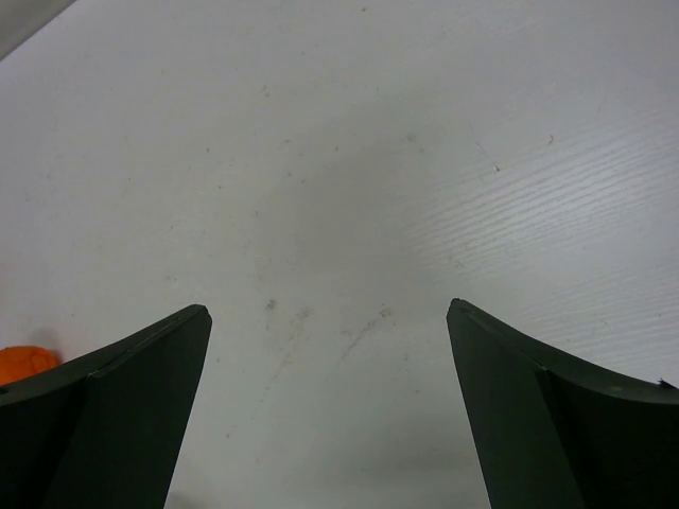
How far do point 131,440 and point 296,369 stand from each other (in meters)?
0.238

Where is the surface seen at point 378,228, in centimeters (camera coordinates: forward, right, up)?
(31.2, 2.8, 2.2)

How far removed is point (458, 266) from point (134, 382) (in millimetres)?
231

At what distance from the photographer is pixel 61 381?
0.080 m

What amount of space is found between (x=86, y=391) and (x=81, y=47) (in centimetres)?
54.5

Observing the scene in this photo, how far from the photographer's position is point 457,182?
0.961ft

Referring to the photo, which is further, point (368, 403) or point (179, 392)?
point (368, 403)

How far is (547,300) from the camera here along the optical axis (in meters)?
0.263

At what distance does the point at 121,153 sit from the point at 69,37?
0.189m

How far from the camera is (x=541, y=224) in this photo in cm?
26.9

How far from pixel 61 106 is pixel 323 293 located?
1.330 ft

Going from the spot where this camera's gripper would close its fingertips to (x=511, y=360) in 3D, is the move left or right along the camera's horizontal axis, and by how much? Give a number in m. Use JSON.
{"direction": "right", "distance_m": 0.043}

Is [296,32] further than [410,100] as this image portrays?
Yes

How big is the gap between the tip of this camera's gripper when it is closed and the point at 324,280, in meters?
0.176

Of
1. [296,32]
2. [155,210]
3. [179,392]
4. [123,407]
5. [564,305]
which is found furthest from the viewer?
[155,210]

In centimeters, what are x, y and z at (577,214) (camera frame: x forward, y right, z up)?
(26.2, 14.9, 2.8)

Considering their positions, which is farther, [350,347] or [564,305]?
[350,347]

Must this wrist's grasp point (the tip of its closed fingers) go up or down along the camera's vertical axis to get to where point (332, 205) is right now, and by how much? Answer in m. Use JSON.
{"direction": "up", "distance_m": 0.061}

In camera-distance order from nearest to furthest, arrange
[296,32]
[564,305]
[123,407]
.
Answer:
[123,407] < [564,305] < [296,32]

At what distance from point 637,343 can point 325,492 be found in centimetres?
23.4

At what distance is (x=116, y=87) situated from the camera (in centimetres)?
44.6

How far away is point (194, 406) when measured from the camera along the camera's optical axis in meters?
0.362

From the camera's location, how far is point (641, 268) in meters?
0.246

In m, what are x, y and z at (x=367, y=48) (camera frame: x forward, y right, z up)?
(0.331, 0.021, 0.168)

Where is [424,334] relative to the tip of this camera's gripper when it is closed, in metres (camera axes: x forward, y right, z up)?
(0.142, 0.063, -0.034)

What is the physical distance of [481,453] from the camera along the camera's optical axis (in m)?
0.116

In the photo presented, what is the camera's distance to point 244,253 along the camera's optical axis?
35.7cm
